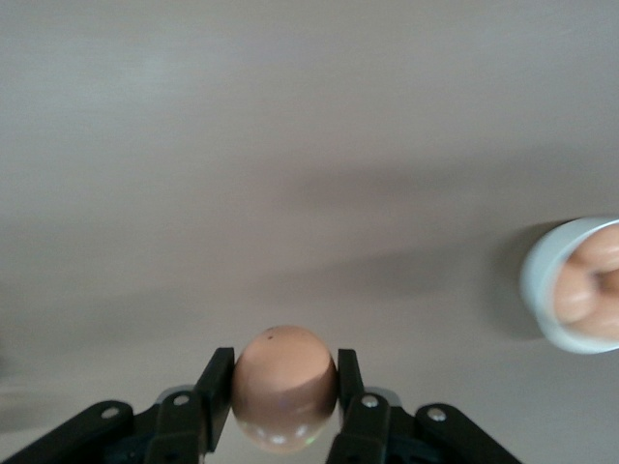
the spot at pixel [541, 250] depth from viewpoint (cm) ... 32.5
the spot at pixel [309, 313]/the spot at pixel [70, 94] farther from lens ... spot at pixel [309, 313]
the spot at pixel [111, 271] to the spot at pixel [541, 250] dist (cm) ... 37.0
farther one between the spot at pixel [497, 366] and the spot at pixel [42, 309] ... spot at pixel [497, 366]
